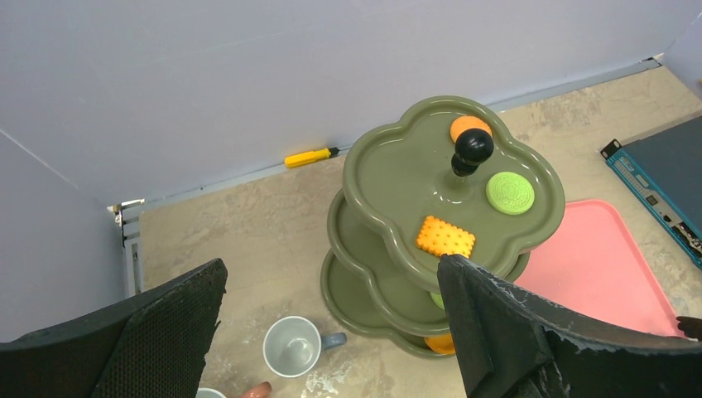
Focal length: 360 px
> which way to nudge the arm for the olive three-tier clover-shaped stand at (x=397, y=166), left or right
right
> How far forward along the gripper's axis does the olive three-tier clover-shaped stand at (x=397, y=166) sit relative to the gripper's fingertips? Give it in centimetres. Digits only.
17.7
